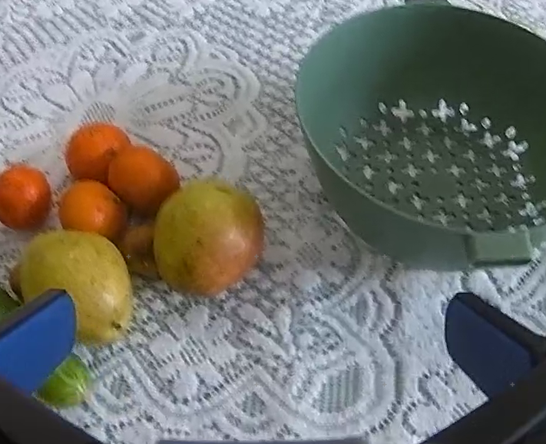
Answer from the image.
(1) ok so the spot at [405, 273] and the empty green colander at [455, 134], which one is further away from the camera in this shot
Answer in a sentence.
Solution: The empty green colander at [455, 134] is further away.
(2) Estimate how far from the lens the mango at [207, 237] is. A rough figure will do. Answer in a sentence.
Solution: The camera is 0.31 meters from the mango at [207, 237].
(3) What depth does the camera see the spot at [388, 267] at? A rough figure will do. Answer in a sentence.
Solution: It's about 0.35 meters away.
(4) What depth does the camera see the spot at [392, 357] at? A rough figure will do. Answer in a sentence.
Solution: It's about 0.32 meters away.
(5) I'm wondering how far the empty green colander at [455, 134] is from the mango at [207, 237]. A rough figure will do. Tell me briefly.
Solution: Roughly 0.22 meters in a straight line.
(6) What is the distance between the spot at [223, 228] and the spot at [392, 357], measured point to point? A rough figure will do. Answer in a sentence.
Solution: That's roughly 0.12 meters.
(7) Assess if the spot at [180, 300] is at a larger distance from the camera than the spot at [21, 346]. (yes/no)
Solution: yes
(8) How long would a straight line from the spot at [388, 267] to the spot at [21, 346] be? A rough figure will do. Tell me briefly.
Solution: Around 0.28 meters, point to point.
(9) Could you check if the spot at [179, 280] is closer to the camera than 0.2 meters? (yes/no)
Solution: no
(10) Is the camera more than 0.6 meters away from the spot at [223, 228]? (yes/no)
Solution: no
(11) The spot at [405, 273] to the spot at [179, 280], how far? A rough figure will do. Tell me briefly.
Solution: About 0.14 meters.
